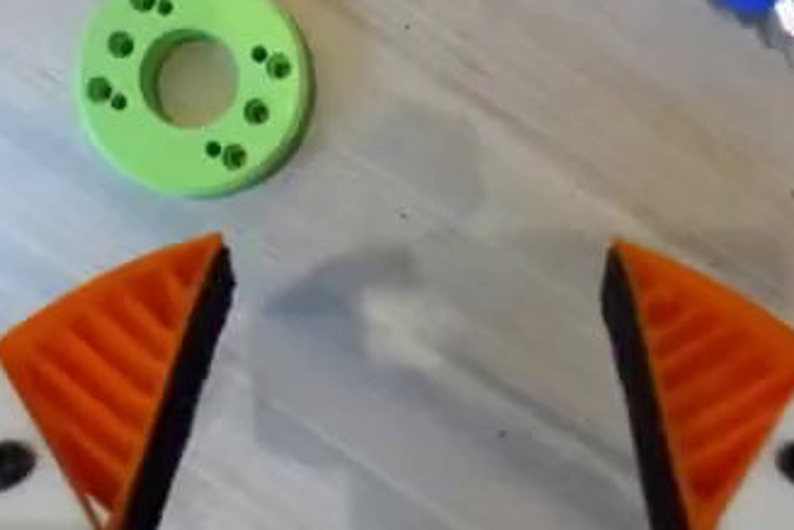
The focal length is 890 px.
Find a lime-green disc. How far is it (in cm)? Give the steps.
Position in the image: (190, 1)
Endpoints: (78, 80), (312, 80)
Span in the image = 312 − 78 = 234 px
Physical span ≈ 8.9 cm
Distance = focal length × physical span ÷ span in the image = 890 × 8.9 ÷ 234 = 33.9 cm
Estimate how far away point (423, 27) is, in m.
0.357
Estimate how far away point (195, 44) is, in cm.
35.2
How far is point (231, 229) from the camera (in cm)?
35.9
